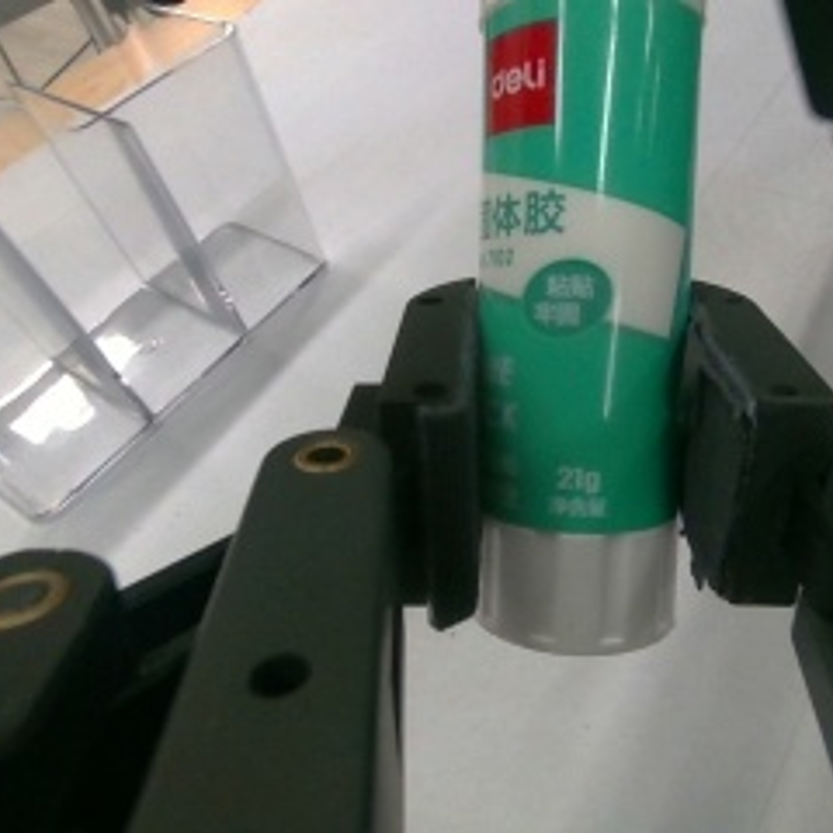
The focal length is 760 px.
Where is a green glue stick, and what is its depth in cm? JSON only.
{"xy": [588, 60], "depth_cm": 9.1}
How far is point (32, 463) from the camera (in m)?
0.208
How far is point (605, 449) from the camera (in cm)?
9.8
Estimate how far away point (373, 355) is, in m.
0.244
